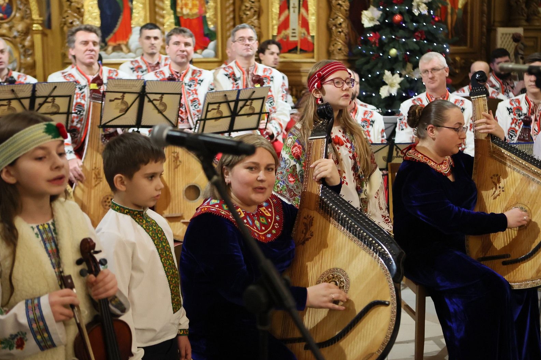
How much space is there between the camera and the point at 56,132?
2.03m

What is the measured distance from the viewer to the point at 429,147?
11.3 feet

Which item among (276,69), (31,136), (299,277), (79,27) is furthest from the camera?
(276,69)

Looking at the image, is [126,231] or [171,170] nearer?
[126,231]

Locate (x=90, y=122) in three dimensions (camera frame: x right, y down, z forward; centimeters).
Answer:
(-132, -42, 475)

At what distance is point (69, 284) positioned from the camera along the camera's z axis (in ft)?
6.35

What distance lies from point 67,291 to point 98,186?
2958mm

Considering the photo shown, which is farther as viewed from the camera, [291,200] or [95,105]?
[95,105]

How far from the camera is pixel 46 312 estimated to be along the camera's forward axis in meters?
1.86

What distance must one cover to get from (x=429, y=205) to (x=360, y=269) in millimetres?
1170

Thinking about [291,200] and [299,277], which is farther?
[291,200]

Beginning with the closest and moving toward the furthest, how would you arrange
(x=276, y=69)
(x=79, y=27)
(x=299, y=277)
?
(x=299, y=277) → (x=79, y=27) → (x=276, y=69)

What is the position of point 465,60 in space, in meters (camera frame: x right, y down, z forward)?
(2.84, -1.74, 9.24)

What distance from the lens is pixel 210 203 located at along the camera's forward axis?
247 cm

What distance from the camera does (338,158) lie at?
10.7ft

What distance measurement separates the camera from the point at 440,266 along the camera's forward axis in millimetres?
3337

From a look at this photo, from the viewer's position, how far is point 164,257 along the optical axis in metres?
2.41

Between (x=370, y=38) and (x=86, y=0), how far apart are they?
155 inches

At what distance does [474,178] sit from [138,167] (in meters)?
1.95

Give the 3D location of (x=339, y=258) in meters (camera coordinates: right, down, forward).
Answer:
(0.26, 0.29, 2.35)

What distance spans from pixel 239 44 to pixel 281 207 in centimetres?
468

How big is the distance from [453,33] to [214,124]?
548 cm

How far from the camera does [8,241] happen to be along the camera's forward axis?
74.6 inches
